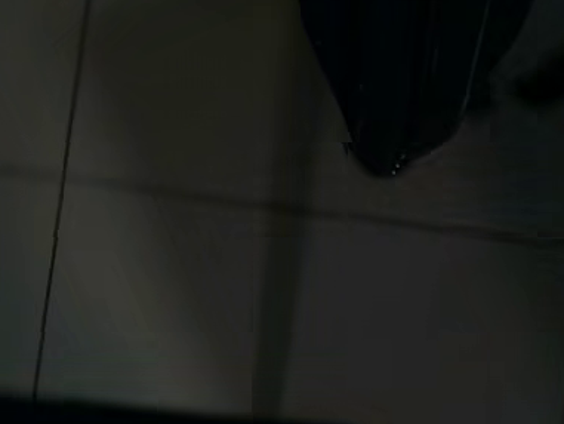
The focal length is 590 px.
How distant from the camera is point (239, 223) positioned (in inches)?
24.92

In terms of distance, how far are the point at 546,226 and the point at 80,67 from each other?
52.6 centimetres

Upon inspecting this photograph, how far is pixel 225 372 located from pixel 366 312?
0.543ft

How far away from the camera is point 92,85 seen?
63.6 cm

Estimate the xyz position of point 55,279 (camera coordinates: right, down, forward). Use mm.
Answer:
(-236, 71, 643)

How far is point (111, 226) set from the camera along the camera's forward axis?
0.640 meters

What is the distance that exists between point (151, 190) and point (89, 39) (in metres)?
0.168

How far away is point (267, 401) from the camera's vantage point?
642 mm

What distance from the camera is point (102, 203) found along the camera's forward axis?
64.0 cm

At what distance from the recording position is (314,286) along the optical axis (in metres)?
0.632

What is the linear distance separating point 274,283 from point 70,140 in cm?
26.0

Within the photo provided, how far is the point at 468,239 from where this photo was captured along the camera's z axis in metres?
0.622

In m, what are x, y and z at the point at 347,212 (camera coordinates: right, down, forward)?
(0.070, 0.001, 0.626)

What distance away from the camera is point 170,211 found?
2.089 ft

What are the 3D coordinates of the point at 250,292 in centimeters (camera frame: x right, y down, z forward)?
(-3.2, 8.7, 63.5)

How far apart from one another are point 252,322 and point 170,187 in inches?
6.58

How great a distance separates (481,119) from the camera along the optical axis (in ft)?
2.017

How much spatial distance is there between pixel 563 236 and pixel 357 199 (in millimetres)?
234
